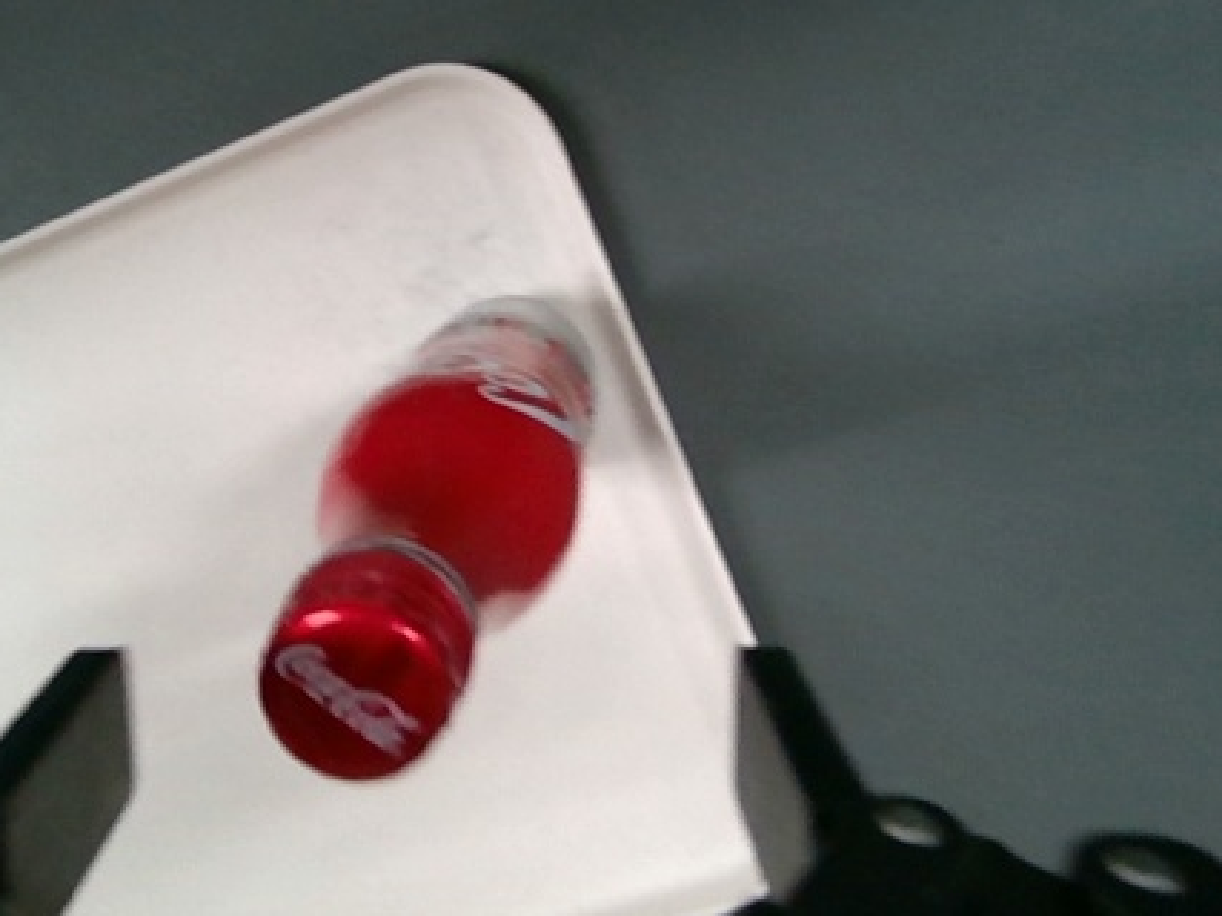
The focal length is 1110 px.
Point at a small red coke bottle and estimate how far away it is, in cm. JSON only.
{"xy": [447, 519], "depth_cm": 19.1}
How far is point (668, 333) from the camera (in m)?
0.316
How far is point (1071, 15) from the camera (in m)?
0.294
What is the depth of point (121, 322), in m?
0.331
